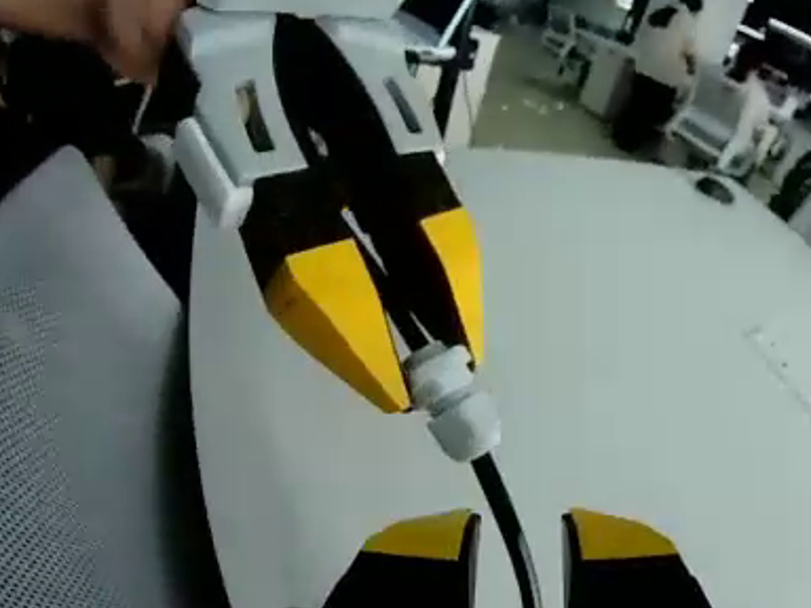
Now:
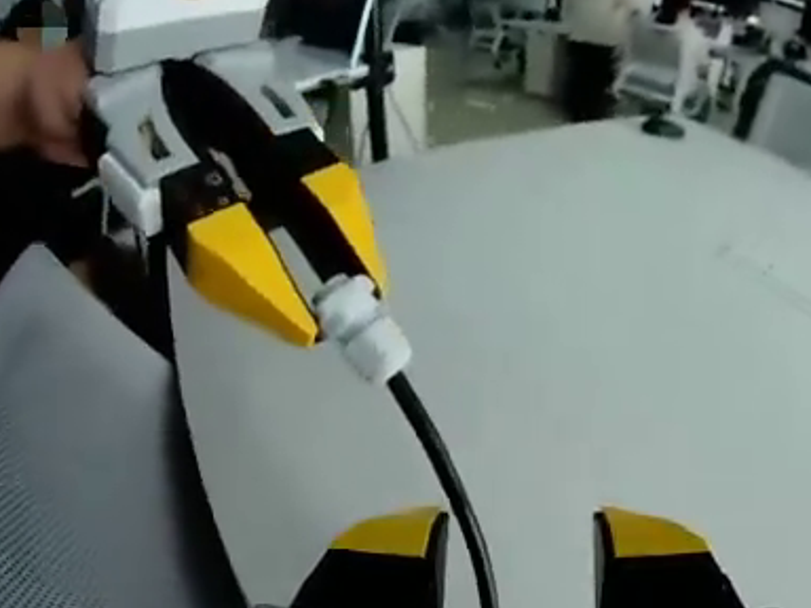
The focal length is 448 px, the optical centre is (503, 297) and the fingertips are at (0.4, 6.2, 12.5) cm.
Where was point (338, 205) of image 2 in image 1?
[453, 260]
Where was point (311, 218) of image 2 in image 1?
[422, 270]
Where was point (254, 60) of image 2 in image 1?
[385, 43]
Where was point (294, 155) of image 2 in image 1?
[412, 180]
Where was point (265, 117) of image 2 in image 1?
[388, 124]
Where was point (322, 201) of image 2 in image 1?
[437, 253]
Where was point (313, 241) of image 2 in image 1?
[418, 296]
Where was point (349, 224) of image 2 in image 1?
[460, 284]
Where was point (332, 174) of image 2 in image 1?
[453, 220]
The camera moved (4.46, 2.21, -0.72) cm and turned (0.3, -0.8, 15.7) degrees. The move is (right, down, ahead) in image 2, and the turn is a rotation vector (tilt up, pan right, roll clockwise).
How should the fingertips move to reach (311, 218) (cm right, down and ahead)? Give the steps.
In image 1: (422, 270)
Lens distortion: too large to triangulate
Estimated depth ≈ 13.5 cm
Right of the camera ≈ -6.3 cm
Down from the camera ≈ -2.6 cm
Offset = (right, down, depth) - fingertips = (-6.3, -2.6, 13.5) - (0.4, 6.2, 12.5) = (-6.7, -8.8, 1.0) cm
Between the fingers? no
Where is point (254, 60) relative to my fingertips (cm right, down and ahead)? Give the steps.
In image 1: (385, 43)
Lens distortion: too large to triangulate
Estimated depth ≈ 15.2 cm
Right of the camera ≈ -10.8 cm
Down from the camera ≈ -10.3 cm
Offset = (right, down, depth) - fingertips = (-10.8, -10.3, 15.2) - (0.4, 6.2, 12.5) = (-11.2, -16.5, 2.7) cm
Between the fingers? no
